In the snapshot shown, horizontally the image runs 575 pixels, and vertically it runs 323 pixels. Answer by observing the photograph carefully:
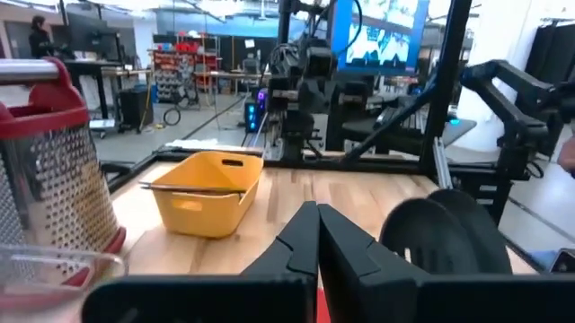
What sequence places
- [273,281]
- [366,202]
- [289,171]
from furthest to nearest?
[289,171] → [366,202] → [273,281]

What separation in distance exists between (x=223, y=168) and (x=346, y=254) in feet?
1.584

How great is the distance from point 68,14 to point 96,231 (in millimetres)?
3788

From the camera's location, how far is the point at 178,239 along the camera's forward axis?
403mm

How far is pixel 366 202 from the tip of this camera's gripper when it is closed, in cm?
42.9

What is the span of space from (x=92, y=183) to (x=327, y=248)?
368 mm

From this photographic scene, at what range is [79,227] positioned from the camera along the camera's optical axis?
1.079 feet

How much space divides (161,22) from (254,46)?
137.5 centimetres

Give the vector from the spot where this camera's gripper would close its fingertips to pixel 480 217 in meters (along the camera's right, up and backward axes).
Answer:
(0.138, -0.021, -0.115)

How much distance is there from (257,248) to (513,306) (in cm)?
37.9

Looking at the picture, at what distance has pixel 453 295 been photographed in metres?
0.036

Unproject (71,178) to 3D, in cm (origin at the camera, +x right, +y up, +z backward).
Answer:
(-24.3, -1.3, -32.0)

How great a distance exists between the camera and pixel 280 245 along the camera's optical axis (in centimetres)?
7.2

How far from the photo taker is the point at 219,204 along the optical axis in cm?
38.6

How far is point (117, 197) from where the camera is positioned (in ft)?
1.605

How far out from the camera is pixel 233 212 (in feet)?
1.304

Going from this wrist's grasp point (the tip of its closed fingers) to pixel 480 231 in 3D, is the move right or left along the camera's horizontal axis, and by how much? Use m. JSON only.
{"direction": "right", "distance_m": 0.137}

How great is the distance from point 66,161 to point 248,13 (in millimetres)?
4057

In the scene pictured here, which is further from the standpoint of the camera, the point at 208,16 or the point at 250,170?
the point at 208,16

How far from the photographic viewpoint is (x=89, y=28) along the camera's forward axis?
3208 millimetres

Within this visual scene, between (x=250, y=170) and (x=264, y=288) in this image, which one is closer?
(x=264, y=288)

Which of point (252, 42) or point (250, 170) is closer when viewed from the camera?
point (250, 170)

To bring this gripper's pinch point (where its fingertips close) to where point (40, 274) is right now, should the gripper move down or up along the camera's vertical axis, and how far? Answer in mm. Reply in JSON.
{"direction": "down", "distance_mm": 96}

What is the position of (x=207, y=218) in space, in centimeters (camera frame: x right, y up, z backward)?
(-11.2, -7.2, -39.6)

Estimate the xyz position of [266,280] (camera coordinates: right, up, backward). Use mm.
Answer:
(-3, -14, -35)

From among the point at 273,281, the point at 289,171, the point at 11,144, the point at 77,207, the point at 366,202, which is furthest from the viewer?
the point at 289,171

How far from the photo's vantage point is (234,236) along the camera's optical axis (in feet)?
1.362
